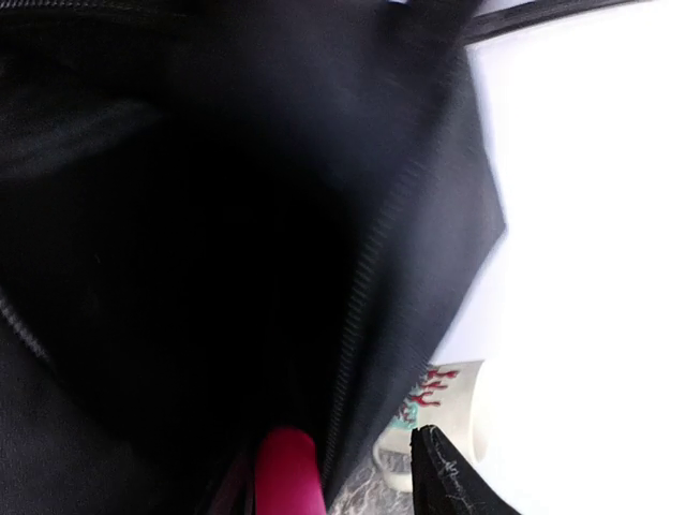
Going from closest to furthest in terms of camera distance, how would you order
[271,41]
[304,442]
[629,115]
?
[271,41] < [304,442] < [629,115]

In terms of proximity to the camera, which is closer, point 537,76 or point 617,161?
point 617,161

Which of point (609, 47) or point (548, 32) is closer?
point (609, 47)

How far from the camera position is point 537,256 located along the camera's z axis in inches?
17.21

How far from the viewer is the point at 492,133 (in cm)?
48.2

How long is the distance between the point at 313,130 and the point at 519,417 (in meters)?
0.515

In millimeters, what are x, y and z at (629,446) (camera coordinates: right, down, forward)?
(394, 250, 332)

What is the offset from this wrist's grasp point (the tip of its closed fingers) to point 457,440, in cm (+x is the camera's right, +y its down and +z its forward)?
(9.2, 8.4, 14.8)

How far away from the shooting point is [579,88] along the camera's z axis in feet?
1.311

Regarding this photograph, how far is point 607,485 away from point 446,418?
36.1 centimetres

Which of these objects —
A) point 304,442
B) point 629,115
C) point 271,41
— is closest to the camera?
point 271,41

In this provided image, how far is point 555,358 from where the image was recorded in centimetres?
41.1

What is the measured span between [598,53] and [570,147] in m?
0.162

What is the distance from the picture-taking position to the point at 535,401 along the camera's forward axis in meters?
0.420

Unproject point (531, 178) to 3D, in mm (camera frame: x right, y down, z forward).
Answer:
(271, -109, 446)

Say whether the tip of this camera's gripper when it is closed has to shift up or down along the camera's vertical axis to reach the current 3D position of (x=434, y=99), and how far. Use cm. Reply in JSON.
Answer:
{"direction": "up", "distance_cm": 7.5}

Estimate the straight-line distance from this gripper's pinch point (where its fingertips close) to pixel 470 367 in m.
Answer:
0.214

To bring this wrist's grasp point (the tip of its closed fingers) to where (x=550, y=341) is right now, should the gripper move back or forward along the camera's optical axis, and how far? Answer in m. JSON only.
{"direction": "forward", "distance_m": 0.325}

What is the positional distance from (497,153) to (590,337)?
0.929 ft

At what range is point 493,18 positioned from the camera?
45.4 centimetres

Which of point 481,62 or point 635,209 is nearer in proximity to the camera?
point 635,209

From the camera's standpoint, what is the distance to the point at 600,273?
1.262 ft

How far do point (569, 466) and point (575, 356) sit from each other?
16.0 cm

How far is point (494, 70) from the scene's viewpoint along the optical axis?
0.477m

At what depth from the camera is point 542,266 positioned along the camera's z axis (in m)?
0.432

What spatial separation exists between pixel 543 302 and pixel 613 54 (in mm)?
378

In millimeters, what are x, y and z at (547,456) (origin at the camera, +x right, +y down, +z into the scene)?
(297, 275, 400)
